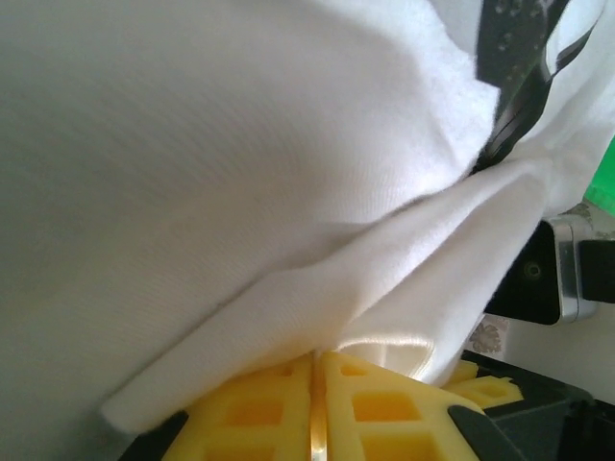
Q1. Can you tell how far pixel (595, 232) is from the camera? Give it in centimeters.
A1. Approx. 13.4 centimeters

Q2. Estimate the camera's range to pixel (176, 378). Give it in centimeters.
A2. Approx. 6.7 centimeters

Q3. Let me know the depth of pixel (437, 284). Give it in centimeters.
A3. Approx. 10.6 centimeters

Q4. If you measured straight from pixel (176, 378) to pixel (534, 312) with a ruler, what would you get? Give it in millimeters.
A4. Approx. 140 millimeters

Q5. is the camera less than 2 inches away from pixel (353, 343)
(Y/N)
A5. N

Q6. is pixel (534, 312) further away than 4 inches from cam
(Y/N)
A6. Y

